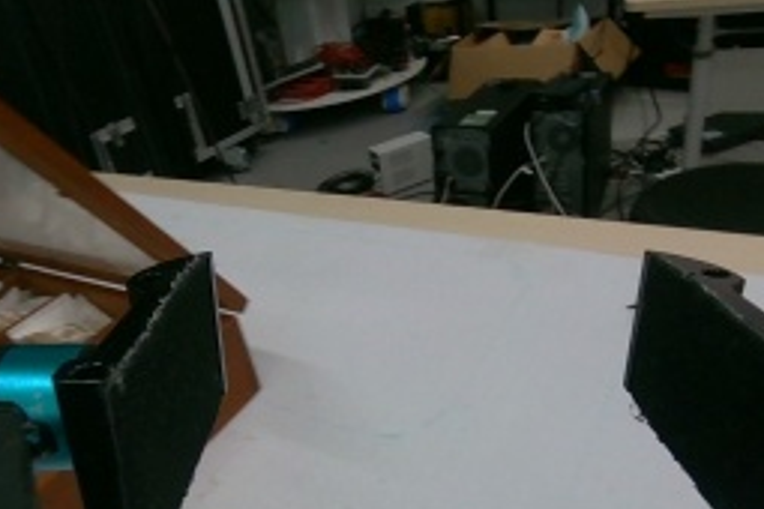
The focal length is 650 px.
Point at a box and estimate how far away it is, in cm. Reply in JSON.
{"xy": [525, 52], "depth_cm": 244.0}
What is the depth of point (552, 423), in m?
0.31
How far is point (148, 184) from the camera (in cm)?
71.3
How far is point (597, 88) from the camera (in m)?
1.76
